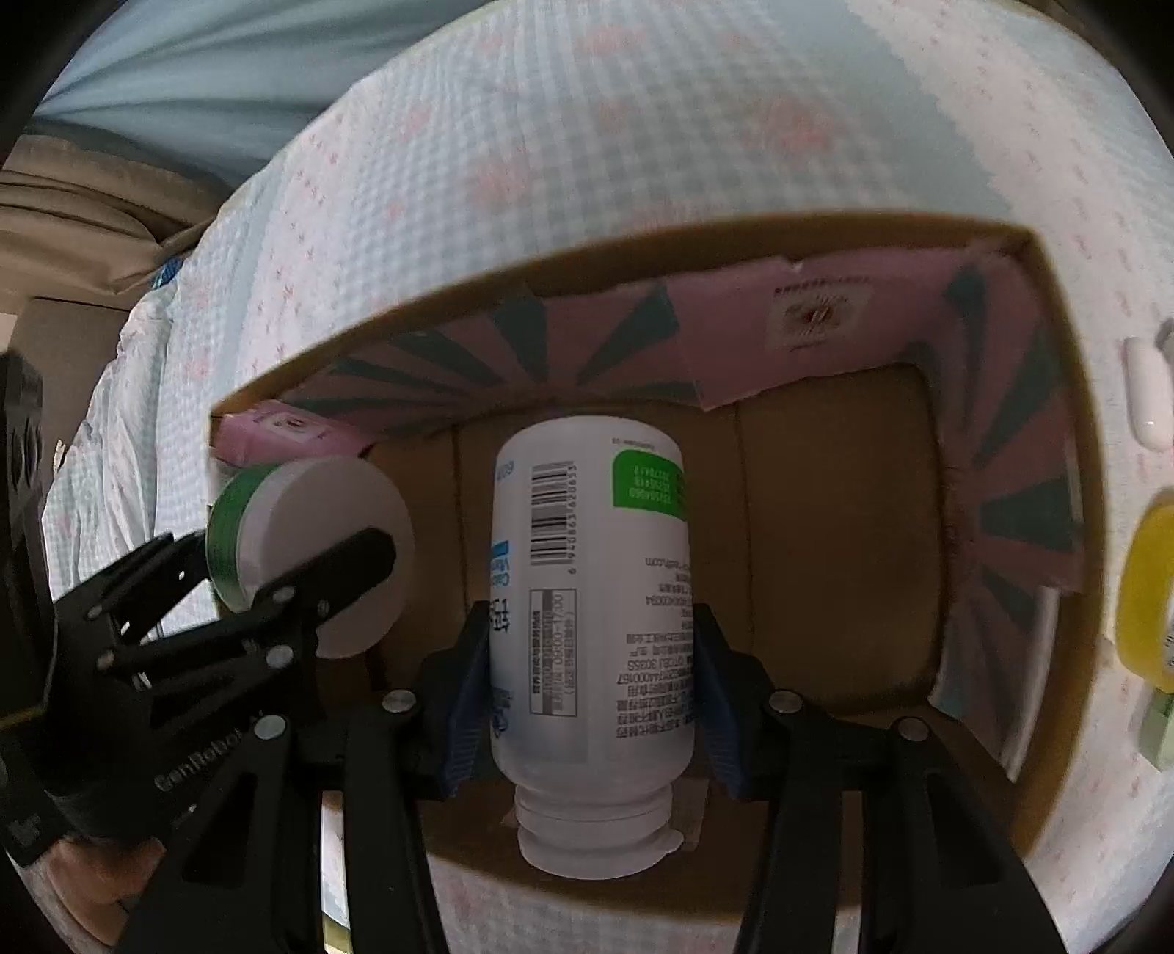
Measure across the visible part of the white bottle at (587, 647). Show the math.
True span ~ 4.5 cm
Edges: (490, 649), (693, 646)
Span in the image = sqrt((693 - 490)**2 + (649 - 646)**2) = 203 px
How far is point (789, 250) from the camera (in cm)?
8.1
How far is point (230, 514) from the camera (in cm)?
11.1
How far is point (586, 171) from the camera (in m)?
0.194
